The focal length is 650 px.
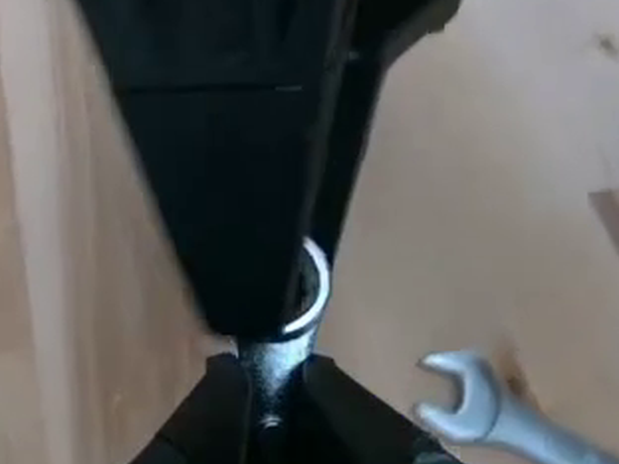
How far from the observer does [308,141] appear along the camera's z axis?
0.081m

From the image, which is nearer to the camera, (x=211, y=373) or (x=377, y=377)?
(x=211, y=373)

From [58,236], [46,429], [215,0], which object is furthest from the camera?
[58,236]

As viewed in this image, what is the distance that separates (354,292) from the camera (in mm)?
188

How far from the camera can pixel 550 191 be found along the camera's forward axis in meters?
0.221

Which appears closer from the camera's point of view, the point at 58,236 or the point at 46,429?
the point at 46,429

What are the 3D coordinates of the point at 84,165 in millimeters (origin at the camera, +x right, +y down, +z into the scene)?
(-69, -20, 188)

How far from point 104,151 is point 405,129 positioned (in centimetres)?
9.8

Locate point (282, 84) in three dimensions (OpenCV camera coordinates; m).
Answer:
(-0.004, -0.018, 0.080)

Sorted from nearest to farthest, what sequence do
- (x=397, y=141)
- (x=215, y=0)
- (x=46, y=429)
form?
(x=215, y=0), (x=46, y=429), (x=397, y=141)

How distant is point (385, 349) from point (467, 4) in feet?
0.464

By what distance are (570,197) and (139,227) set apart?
0.138 meters

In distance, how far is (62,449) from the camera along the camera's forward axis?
14.9 centimetres

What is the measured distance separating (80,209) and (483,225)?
0.123 m

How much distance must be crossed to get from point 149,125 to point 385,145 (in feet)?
0.465

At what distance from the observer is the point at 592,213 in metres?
0.221

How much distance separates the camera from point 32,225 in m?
0.175

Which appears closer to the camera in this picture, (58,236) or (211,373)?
(211,373)

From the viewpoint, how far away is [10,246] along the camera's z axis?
17.0cm

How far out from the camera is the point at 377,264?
0.195 metres

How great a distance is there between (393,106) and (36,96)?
0.385ft

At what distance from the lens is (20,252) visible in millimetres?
170

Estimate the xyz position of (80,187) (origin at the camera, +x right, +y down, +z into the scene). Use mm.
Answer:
(-69, -14, 184)
